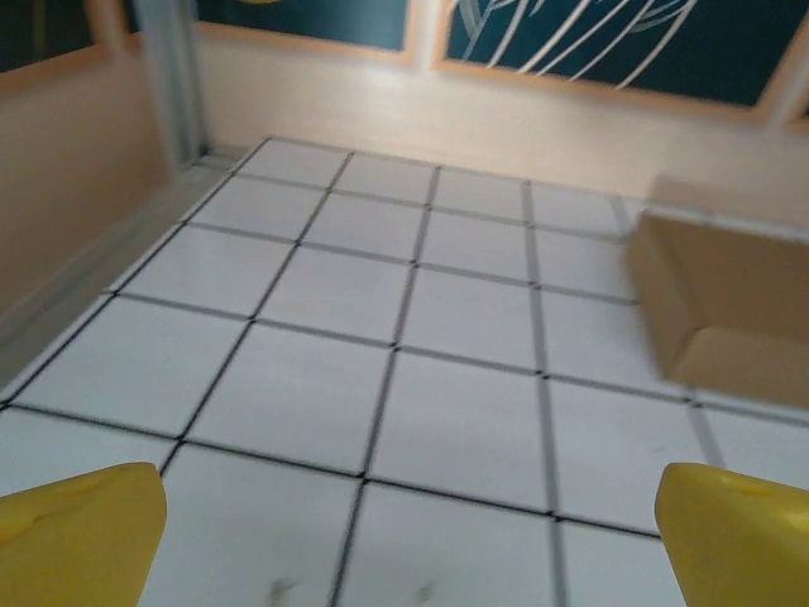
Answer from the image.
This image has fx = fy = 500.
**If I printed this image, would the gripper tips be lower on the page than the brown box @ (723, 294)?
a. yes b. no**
a

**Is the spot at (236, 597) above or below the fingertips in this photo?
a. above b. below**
b

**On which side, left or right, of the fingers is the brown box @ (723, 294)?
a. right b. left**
a

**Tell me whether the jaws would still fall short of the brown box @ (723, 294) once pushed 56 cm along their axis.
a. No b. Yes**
a

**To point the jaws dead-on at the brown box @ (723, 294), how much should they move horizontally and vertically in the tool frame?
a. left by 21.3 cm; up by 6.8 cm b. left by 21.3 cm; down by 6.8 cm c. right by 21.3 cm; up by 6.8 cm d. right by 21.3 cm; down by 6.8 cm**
d

